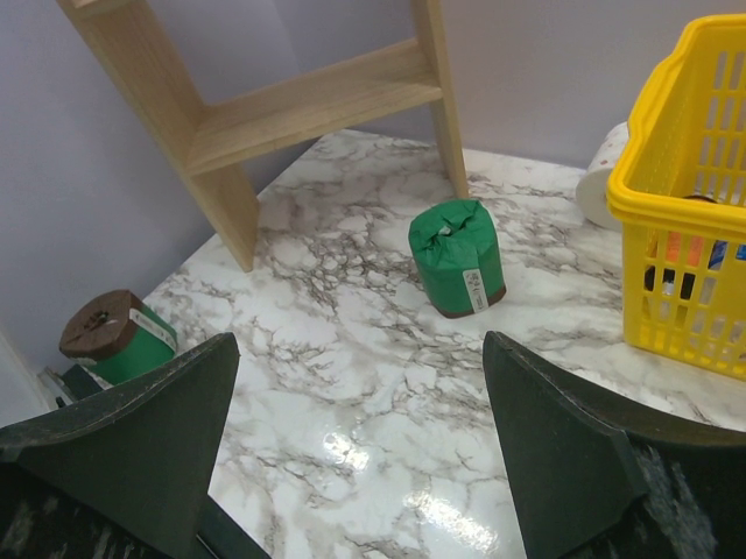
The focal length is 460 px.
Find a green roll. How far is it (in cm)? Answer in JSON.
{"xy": [455, 247], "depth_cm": 53.2}
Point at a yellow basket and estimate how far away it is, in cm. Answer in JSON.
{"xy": [684, 255], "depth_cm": 37.0}
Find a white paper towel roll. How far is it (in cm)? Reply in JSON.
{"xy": [591, 186], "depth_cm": 61.2}
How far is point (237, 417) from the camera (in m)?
0.603
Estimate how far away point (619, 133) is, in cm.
62.8
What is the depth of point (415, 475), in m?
0.493
